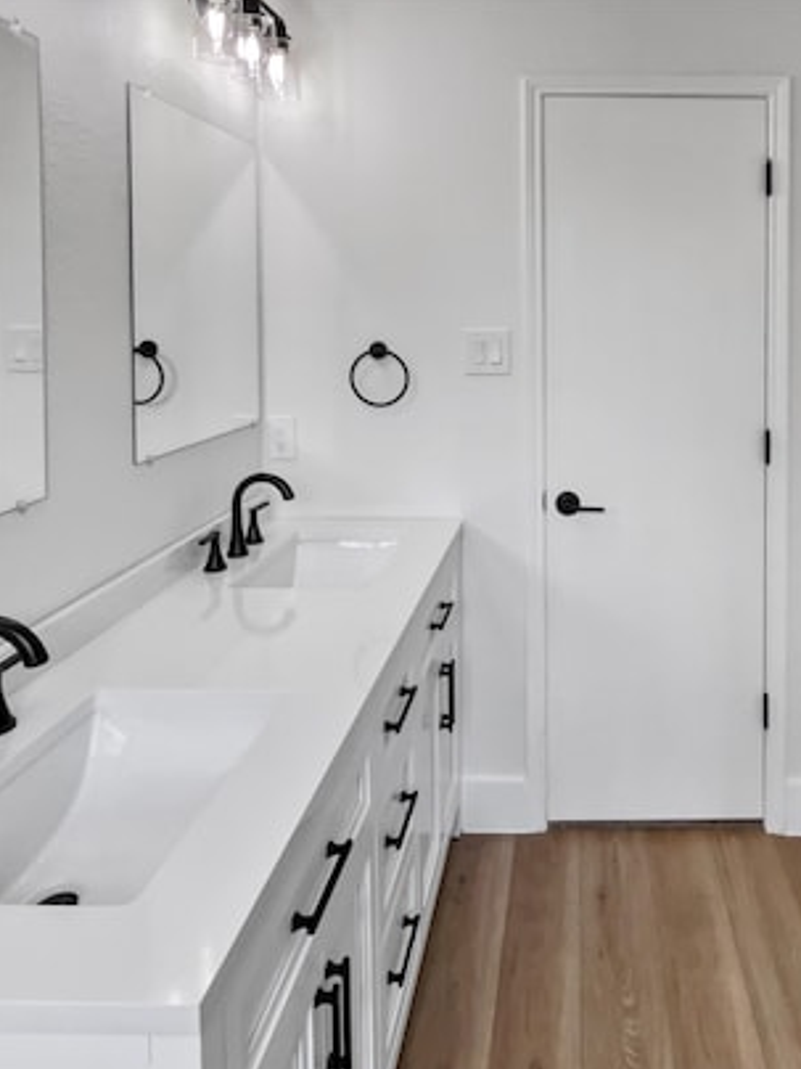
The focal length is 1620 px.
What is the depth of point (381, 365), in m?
4.35
